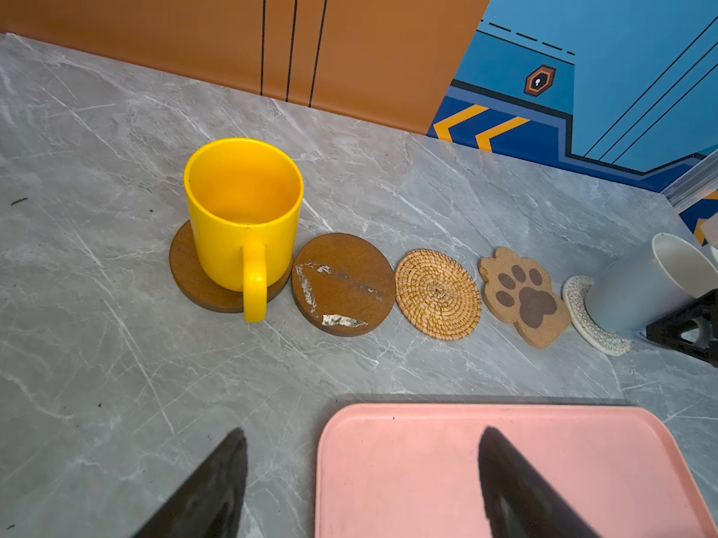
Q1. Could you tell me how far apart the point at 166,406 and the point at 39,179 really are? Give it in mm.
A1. approx. 243 mm

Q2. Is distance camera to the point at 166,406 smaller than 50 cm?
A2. yep

